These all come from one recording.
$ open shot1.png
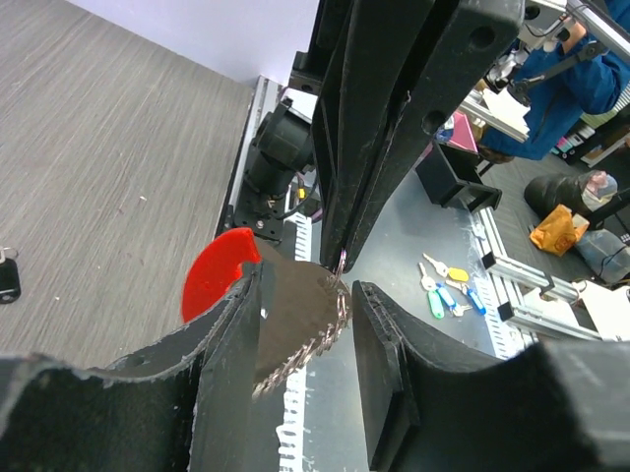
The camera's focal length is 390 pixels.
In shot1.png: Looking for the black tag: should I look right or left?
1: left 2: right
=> 1
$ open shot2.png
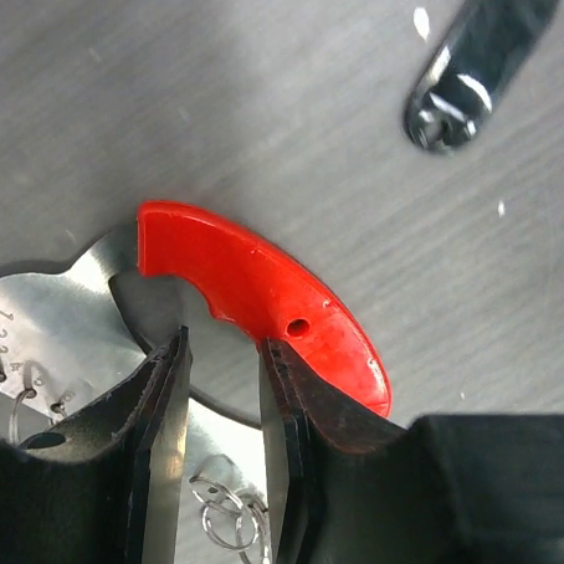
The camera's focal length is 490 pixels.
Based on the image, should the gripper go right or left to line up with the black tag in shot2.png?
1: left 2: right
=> 2
